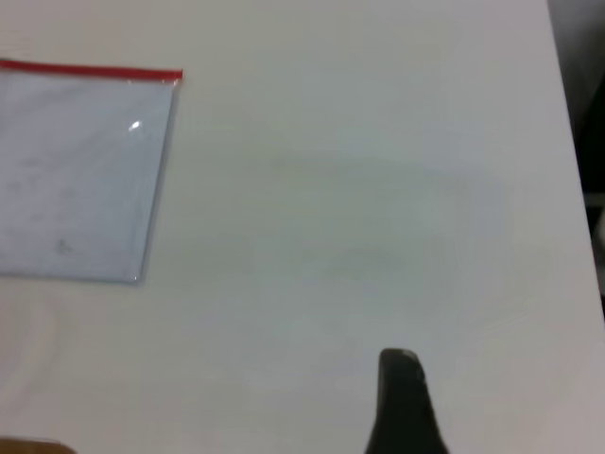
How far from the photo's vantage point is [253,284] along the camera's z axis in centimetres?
49.7

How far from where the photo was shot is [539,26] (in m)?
0.653

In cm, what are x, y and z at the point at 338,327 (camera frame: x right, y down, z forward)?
(3.5, 8.1, 48.4)

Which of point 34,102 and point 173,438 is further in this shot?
point 34,102

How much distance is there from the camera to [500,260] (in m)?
0.519

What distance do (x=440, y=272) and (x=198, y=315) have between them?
0.704 feet

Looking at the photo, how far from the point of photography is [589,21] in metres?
0.806

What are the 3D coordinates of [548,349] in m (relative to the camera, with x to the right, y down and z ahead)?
(0.210, 0.098, 0.485)

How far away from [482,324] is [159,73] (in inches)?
15.70

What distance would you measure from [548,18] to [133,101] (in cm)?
46.9

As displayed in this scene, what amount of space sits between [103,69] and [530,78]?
447 millimetres

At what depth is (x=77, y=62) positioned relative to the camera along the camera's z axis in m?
0.597

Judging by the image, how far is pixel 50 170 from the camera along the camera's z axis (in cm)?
53.7

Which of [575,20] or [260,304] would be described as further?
[575,20]

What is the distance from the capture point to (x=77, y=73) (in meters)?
0.589

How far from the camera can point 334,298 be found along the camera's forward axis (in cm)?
49.5

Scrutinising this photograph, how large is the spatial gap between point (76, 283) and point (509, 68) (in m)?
0.487

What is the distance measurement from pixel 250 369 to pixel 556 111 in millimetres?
408

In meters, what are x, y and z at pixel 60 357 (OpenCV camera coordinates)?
(-0.188, 0.101, 0.463)

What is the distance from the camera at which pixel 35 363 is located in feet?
1.510

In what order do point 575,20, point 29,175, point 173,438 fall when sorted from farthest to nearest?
point 575,20
point 29,175
point 173,438

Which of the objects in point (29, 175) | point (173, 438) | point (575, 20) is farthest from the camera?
point (575, 20)

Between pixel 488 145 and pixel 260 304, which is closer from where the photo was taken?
pixel 260 304
